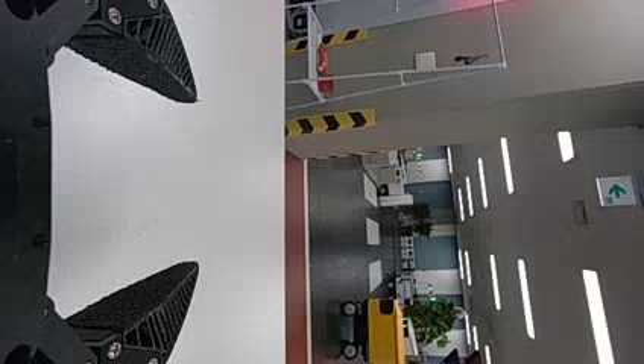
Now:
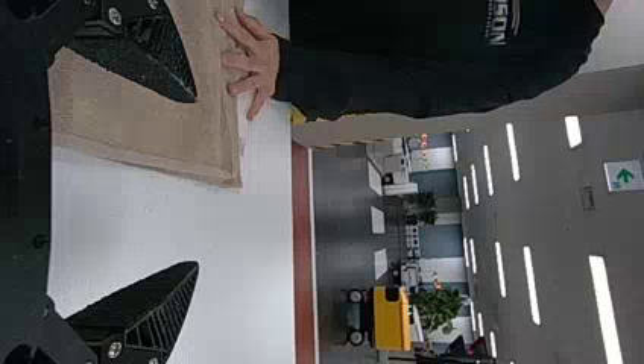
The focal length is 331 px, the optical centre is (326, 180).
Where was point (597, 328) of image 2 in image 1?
[592, 343]
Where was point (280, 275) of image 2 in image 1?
[269, 292]
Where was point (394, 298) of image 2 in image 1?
[388, 310]
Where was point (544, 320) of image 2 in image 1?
[538, 334]
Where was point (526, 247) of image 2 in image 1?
[520, 260]
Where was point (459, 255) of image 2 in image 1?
[454, 267]
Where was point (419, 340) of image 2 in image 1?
[414, 353]
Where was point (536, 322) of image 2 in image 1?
[531, 335]
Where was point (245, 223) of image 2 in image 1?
[234, 240]
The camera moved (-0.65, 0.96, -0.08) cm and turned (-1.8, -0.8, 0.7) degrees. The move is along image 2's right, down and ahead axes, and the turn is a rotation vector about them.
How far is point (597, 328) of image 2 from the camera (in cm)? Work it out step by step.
Match in image 1: (592, 343)
Lens distortion: small
Without the rotation = (592, 343) rotated by (1.8, 0.8, -0.7) degrees = (598, 329)
Disparity in x = 598 − 597 = 1 px, too small to triangulate
Depth ≈ 349.3 cm
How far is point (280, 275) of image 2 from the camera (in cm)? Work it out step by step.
Match in image 1: (269, 292)
Lens distortion: small
Without the rotation = (269, 292) rotated by (1.8, 0.8, -0.7) degrees = (276, 281)
Disparity in y = 281 − 275 = 6 px, too small to triangulate
Depth ≈ 50.0 cm
